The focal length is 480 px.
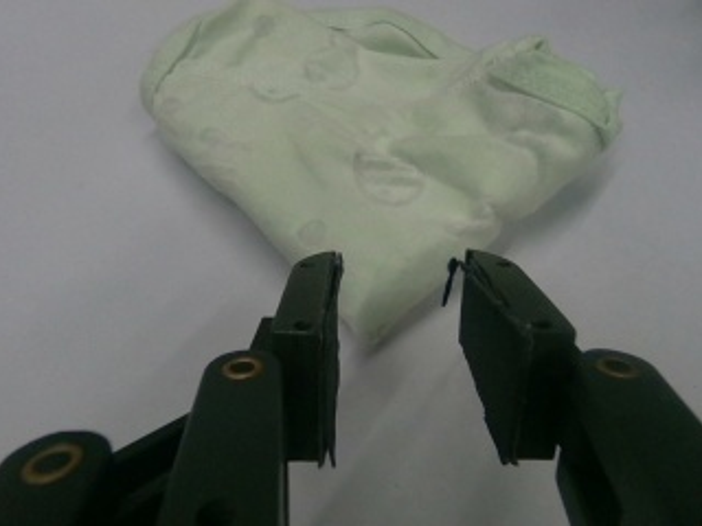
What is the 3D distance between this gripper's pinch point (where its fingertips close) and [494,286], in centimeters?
3.2

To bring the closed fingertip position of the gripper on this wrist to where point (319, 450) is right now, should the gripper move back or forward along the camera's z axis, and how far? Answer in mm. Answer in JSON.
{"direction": "back", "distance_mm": 35}

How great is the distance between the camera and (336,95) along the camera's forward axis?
16.6 centimetres

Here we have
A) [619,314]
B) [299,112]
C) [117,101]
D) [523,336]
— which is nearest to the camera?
[523,336]

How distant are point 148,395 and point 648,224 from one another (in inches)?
6.28

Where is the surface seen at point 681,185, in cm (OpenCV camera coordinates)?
(11.1, -2.6, 15.8)

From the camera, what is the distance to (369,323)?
12.8 cm

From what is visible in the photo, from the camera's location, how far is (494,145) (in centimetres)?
13.5

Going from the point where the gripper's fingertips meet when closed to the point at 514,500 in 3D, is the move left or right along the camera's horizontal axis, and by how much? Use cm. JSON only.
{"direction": "right", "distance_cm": 2.9}

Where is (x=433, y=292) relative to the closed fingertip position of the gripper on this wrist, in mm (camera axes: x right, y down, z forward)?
(15, 1, 29)

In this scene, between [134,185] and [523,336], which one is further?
[134,185]

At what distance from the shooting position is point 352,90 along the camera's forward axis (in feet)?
0.55

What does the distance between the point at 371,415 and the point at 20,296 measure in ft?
0.38

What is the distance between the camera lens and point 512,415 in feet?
0.25

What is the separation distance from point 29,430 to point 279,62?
14.0 cm

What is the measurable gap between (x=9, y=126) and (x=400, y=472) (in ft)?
0.64

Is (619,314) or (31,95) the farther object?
(31,95)

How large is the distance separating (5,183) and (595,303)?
0.671 ft

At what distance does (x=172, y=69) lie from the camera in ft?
0.55

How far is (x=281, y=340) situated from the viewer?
7.4 cm

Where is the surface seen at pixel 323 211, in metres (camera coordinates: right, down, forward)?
(-0.008, -0.015, 0.137)

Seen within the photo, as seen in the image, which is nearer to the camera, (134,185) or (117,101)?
(134,185)

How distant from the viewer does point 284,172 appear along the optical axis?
146mm

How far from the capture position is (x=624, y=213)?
6.03 inches

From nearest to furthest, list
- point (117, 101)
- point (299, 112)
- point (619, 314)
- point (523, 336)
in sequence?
point (523, 336) < point (619, 314) < point (299, 112) < point (117, 101)

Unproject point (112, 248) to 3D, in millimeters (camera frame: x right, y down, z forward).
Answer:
(-78, -5, 156)

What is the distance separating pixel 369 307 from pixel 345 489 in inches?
1.79
